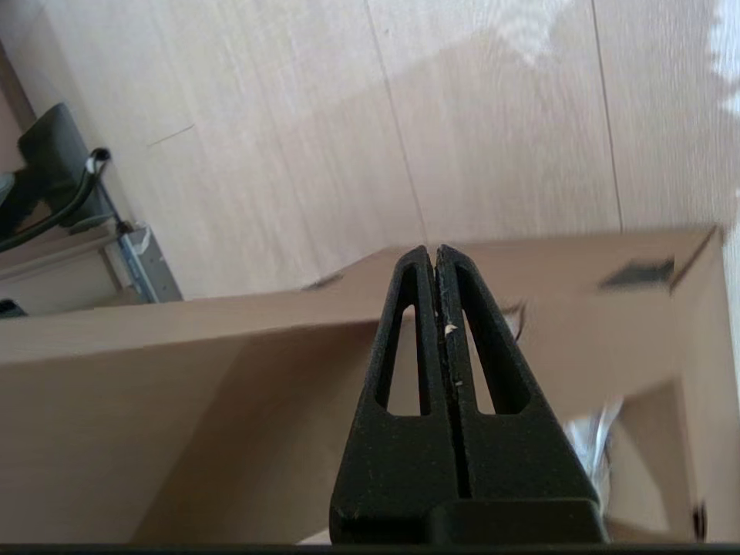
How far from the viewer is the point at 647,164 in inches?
13.20

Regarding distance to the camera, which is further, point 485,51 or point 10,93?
point 10,93

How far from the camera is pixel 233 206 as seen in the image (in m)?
0.74

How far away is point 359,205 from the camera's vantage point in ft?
1.81

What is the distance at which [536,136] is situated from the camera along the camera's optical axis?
1.250 ft

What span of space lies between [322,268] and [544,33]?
39.3 cm

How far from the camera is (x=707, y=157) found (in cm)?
30.9

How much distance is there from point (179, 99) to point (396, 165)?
0.40m

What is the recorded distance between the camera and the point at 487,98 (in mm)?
395

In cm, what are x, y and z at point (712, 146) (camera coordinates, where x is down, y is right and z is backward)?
(-8.5, 22.3, -30.5)

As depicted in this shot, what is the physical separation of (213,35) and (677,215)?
21.51 inches

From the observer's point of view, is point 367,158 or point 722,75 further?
point 367,158

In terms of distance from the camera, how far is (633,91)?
1.059ft

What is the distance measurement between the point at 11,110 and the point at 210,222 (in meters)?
0.72

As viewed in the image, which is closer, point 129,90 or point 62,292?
point 129,90

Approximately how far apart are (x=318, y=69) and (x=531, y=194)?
25.8 centimetres

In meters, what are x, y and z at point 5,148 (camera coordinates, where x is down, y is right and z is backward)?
(-0.293, -0.825, -1.143)

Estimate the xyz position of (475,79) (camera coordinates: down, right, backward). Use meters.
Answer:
(-0.161, 0.087, -0.395)

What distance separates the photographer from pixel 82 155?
1056mm

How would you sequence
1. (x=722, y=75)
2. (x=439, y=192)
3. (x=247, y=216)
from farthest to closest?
(x=247, y=216) → (x=439, y=192) → (x=722, y=75)

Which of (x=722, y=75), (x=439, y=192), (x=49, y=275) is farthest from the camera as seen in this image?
(x=49, y=275)

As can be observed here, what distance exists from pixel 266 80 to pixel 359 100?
0.14 meters

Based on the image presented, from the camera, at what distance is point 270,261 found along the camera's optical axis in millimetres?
731
